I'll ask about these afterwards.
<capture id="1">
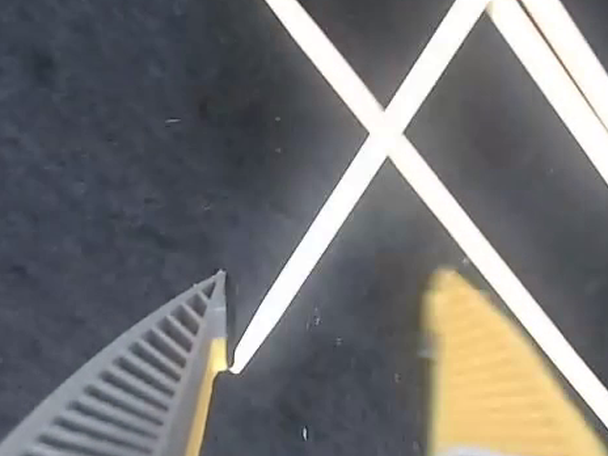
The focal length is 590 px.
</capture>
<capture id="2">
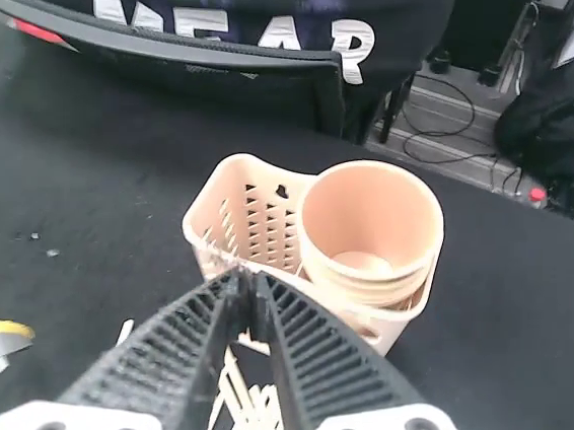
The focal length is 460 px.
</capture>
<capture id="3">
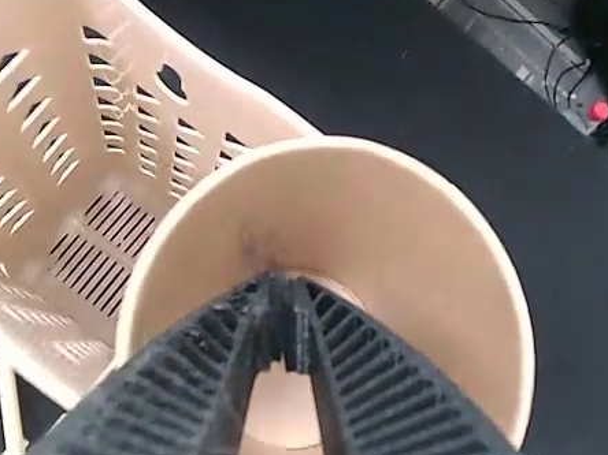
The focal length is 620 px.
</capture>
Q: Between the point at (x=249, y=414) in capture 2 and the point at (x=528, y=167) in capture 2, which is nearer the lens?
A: That would be the point at (x=249, y=414) in capture 2.
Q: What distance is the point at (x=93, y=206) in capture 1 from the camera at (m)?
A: 0.150 m.
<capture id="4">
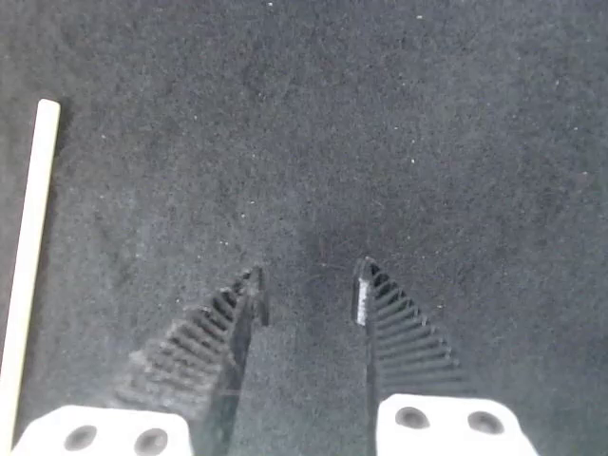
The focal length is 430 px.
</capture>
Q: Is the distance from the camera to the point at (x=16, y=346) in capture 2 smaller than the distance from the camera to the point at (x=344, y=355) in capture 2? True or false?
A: False
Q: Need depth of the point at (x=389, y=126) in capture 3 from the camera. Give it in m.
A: Close to 0.313 m.
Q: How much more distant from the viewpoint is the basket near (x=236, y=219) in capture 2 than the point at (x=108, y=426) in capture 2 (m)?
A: Something like 0.272 m.
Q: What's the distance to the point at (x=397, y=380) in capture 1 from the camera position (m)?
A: It's about 0.153 m away.
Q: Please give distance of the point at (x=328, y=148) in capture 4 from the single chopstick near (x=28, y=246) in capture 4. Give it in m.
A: Close to 0.102 m.
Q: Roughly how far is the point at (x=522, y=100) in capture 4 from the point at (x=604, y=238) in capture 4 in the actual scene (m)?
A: Somewhere around 0.051 m.
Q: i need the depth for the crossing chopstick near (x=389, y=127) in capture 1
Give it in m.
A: The depth is 0.134 m.
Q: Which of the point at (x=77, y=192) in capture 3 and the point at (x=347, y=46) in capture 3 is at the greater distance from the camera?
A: The point at (x=347, y=46) in capture 3 is further.
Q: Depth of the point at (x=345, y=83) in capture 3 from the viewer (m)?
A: Depth: 0.312 m.
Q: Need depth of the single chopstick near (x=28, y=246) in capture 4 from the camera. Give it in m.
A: The single chopstick near (x=28, y=246) in capture 4 sits about 0.141 m away.
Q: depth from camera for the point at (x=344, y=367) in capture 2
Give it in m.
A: Looks like 0.094 m.
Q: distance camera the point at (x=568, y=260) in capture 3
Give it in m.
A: The camera is 0.322 m from the point at (x=568, y=260) in capture 3.
